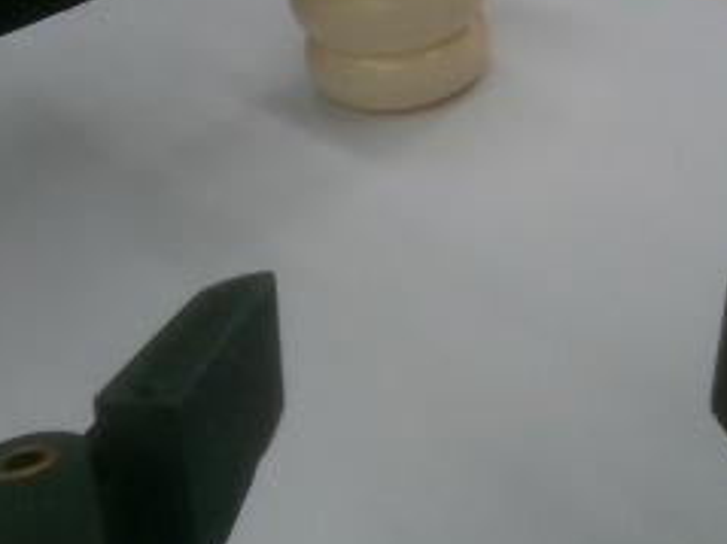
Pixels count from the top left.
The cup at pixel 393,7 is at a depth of thirty-one centimetres.
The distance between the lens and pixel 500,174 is thirty centimetres.
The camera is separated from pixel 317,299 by twenty-six centimetres.
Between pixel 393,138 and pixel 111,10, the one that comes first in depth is pixel 393,138.
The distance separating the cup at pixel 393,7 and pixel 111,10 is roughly twenty-nine centimetres.
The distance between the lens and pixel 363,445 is twenty-one centimetres.
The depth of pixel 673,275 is twenty-four centimetres.
